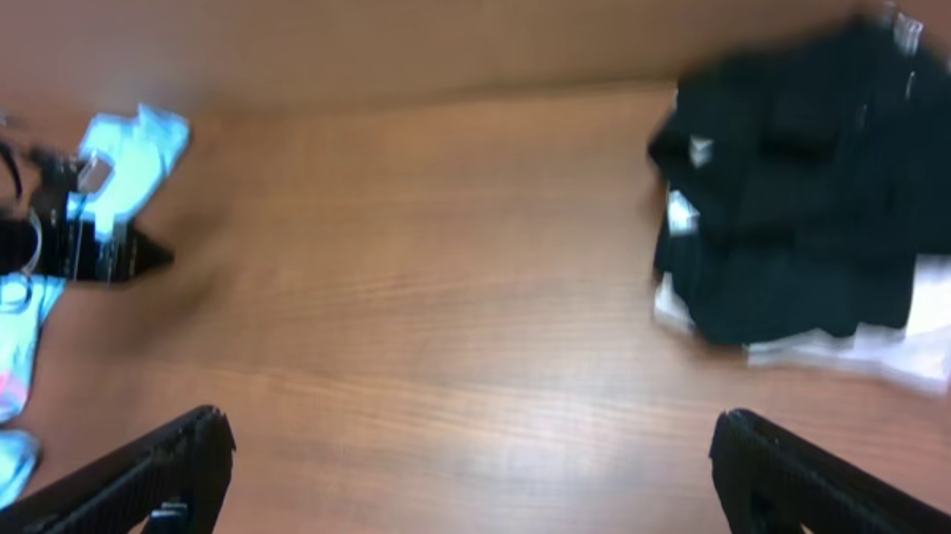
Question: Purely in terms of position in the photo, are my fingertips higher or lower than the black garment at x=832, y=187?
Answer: lower

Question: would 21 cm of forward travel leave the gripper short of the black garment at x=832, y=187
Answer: yes

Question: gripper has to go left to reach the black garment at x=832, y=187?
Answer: no

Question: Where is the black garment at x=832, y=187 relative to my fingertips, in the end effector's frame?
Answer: 27.5 cm to the right, 5.0 cm down and 30.4 cm forward

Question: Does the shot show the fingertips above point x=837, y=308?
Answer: no

